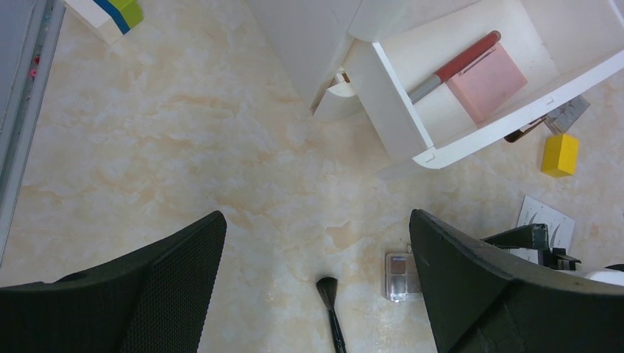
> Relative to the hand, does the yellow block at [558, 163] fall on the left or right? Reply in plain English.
Relative to the gripper, the yellow block at [558, 163] is on the right.
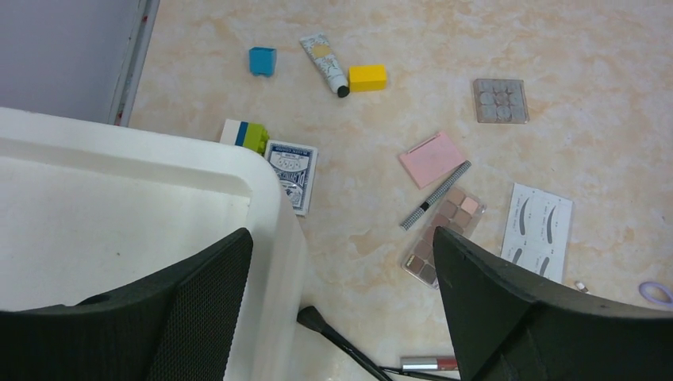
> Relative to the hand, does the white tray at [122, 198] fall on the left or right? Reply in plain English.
Relative to the gripper, the white tray at [122, 198] is on the left.
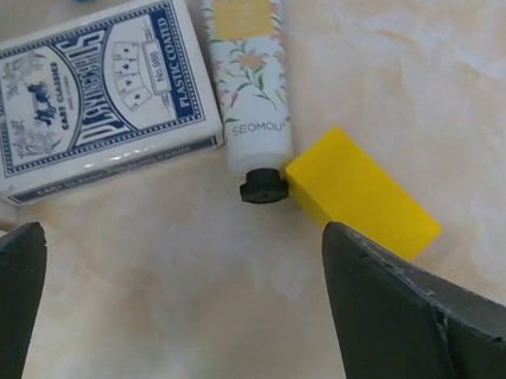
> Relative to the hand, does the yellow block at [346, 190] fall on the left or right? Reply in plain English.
Relative to the gripper, the yellow block at [346, 190] is on the right.
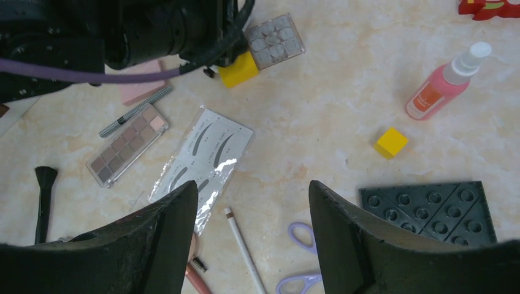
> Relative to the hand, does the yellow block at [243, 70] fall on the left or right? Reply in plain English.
Relative to the gripper, the yellow block at [243, 70] is on the left.
